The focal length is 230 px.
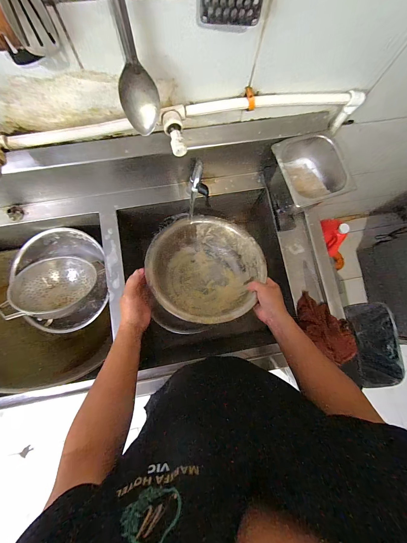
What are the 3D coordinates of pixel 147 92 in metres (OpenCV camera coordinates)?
(-0.097, -0.308, 0.404)

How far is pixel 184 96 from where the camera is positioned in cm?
47.8

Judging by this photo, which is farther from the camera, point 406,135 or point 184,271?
point 406,135

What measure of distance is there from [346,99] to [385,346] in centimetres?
102.0

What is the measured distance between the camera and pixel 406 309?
1.30 m

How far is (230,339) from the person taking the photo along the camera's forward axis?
2.503 ft

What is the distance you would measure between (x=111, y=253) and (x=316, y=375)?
23.03 inches

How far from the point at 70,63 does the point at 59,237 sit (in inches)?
20.83

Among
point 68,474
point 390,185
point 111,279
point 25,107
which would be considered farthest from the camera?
point 390,185

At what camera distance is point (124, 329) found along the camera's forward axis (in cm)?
49.2

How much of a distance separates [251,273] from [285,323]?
17.7cm

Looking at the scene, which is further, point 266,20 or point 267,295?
point 267,295

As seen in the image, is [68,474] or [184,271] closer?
[68,474]

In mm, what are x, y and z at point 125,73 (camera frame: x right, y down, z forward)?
(-125, -320, 378)

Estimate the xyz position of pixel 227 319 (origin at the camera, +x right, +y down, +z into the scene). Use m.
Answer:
(0.055, 0.113, 0.548)

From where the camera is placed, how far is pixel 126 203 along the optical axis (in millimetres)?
703

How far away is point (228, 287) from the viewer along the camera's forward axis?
0.70 m

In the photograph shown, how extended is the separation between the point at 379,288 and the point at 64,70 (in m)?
1.70

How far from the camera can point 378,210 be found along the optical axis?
5.114 feet

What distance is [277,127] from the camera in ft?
1.85

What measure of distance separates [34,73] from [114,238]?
368 millimetres

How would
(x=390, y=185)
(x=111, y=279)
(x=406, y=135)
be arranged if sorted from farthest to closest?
(x=390, y=185)
(x=406, y=135)
(x=111, y=279)

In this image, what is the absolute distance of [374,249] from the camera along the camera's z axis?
1400mm
